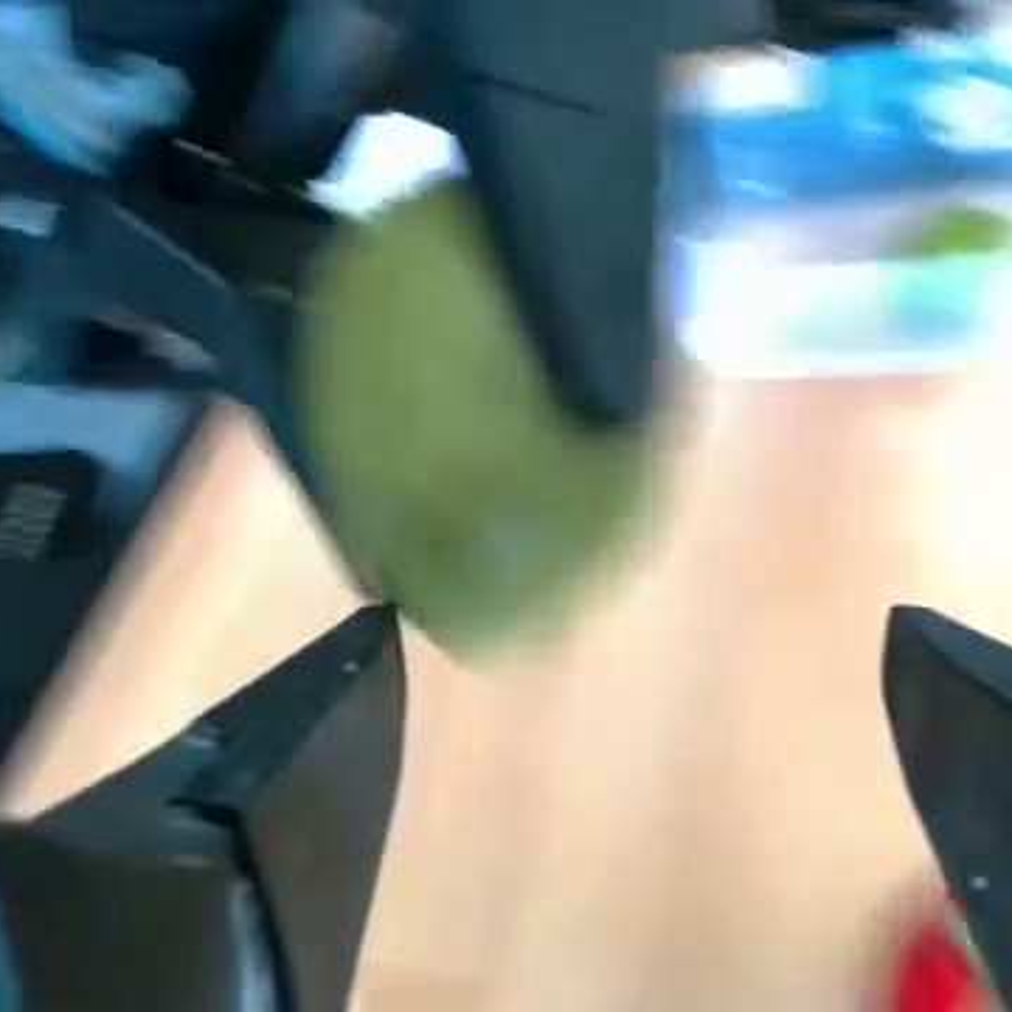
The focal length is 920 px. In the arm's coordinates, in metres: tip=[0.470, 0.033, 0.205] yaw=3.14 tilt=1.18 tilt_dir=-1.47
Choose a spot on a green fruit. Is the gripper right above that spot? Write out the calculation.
Green fruit: at (484, 496)
Where the gripper would land: below the picture
Error right in the picture ≈ -0.014 m
Error up in the picture ≈ 0.007 m
Picture right, in the arm's axes = (cos(yaw), sin(yaw)) = (cos(3.14), sin(3.14)) = (-1.000, 0.002)
Picture up, in the arm's axes = (-sin(yaw), cos(yaw)) = (-0.002, -1.000)
Move = error right × picture right + error up × picture up = -0.014 × (-1.000, 0.002) + 0.007 × (-0.002, -1.000) = (0.014, -0.007) m
Target = tip + move = (0.470, 0.033) + (0.014, -0.007) = (0.484, 0.026) m
Length of the move = √(0.014² + (-0.007)²) = 0.016 m
Lined up (within 0.02 m)? 0.016 < 0.02, so yes
